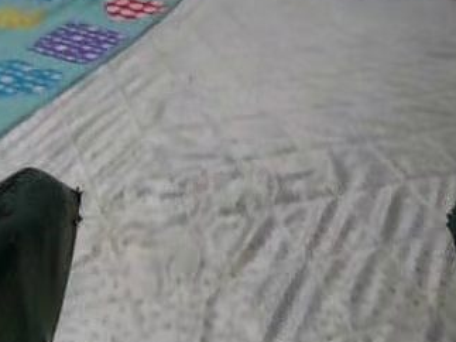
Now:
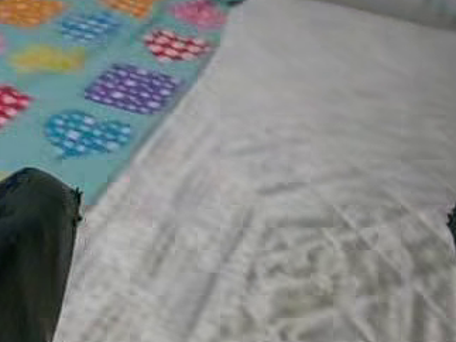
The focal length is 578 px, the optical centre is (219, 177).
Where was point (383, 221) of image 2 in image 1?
[269, 156]
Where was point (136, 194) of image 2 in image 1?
[44, 127]
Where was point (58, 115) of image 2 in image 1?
[0, 63]
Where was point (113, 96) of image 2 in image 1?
[56, 49]
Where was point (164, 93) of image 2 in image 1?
[105, 47]
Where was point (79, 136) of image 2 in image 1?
[12, 80]
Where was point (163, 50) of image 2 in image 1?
[119, 10]
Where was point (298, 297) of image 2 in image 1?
[157, 214]
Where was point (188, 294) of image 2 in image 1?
hidden
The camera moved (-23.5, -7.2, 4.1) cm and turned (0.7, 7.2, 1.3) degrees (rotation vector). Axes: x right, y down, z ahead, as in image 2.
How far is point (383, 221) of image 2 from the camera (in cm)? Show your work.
Match in image 1: (269, 156)
Lens distortion: small
With the camera's turn undone = (269, 156) rotated by (-0.7, -7.2, -1.3) degrees = (196, 163)
Shift in x = 196 - 383 = -187 px
Pixels from centre = 196 - 219 = -23 px
Depth = (focal length × move right - pixels from centre × move ahead) / shift = (578 × (-23.5) - (-23) × 4.1) / (-187) = (-13583 - (-94.3)) / (-187) = -13488.7 / (-187) = 72.1 cm
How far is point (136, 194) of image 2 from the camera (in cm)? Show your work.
Match in image 1: (44, 127)
Lens distortion: small
With the camera's turn undone = (44, 127) rotated by (-0.7, -7.2, -1.3) degrees = (-40, 137)
Shift in x = -40 - 136 = -176 px
Pixels from centre = -40 - 219 = -259 px
Depth = (focal length × move right - pixels from centre × move ahead) / shift = (578 × (-23.5) - (-259) × 4.1) / (-176) = (-13583 - (-1061.9)) / (-176) = -12521.1 / (-176) = 71.1 cm
